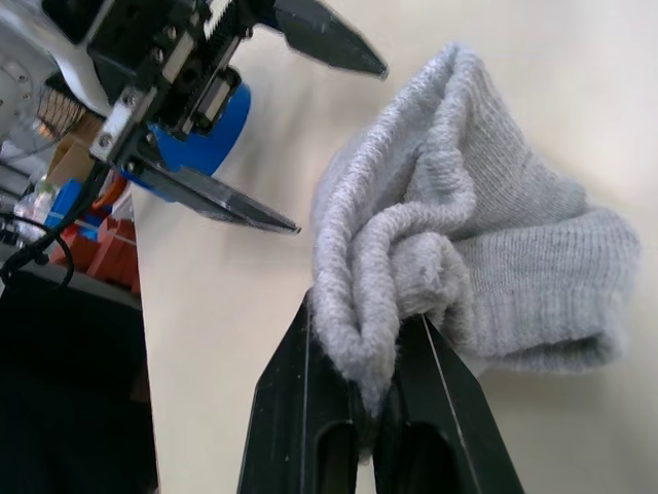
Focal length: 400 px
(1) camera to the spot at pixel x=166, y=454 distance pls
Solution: 7.8 in
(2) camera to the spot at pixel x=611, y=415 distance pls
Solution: 3.4 in
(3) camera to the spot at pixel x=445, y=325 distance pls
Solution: 3.2 in
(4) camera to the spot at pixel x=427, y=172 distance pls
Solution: 3.3 in
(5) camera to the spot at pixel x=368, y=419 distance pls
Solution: 2.4 in
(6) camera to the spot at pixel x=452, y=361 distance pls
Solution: 2.5 in
